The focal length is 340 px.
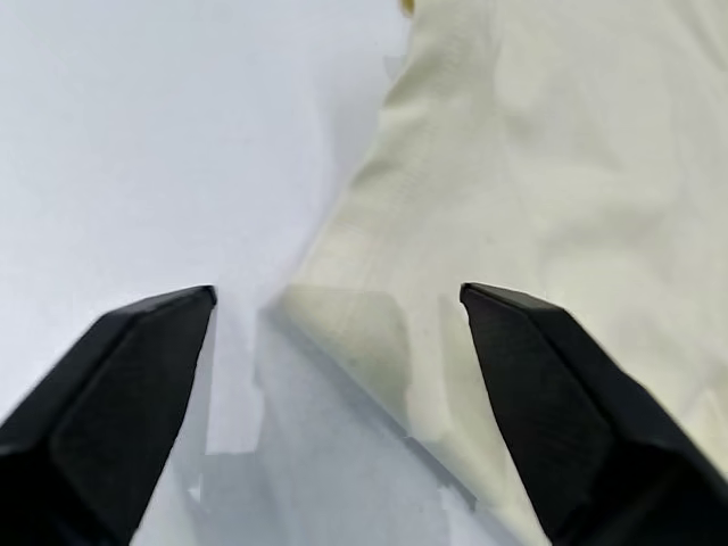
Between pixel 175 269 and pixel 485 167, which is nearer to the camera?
pixel 175 269

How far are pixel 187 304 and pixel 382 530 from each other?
93mm

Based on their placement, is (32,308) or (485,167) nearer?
(32,308)

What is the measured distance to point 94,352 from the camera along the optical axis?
61 millimetres

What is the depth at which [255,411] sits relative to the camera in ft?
0.344

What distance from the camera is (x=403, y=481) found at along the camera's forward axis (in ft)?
0.375

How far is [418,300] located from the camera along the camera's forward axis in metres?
0.117

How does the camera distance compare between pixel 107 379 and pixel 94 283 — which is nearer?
pixel 107 379

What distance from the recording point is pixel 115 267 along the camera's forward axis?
9.9 centimetres

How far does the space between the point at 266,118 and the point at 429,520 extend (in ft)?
0.484

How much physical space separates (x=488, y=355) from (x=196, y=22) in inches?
5.68

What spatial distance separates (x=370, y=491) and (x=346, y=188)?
0.331ft

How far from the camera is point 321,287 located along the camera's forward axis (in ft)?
0.356

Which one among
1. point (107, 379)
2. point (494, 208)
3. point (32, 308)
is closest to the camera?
point (107, 379)

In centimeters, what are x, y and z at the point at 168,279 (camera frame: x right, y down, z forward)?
(-5.8, -0.3, 10.3)

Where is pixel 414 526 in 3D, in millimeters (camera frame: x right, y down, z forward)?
(17, 78, 114)

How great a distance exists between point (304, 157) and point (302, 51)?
42 millimetres

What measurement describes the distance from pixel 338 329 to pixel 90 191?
3.26 inches

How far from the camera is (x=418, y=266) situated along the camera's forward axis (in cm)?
12.0

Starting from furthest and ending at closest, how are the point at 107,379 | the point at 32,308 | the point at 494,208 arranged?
the point at 494,208
the point at 32,308
the point at 107,379

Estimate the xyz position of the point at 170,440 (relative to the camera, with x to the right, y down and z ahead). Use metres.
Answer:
(-0.043, 0.034, 0.077)

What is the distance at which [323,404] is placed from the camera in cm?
11.0

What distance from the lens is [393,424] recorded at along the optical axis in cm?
11.5
